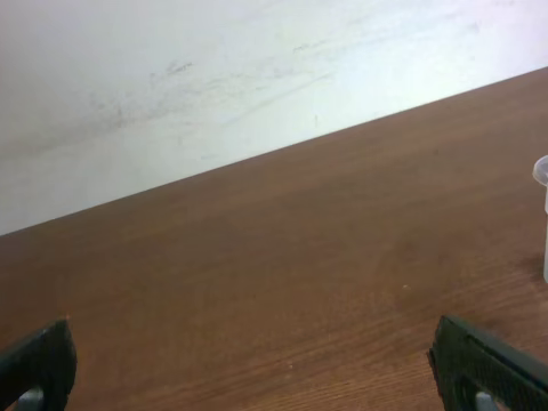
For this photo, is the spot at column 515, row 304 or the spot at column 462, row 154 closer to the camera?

the spot at column 515, row 304

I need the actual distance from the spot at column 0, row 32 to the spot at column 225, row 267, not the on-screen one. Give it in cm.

about 44.6 cm

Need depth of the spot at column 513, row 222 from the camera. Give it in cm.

about 35.2 cm

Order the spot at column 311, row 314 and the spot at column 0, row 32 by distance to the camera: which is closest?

the spot at column 311, row 314

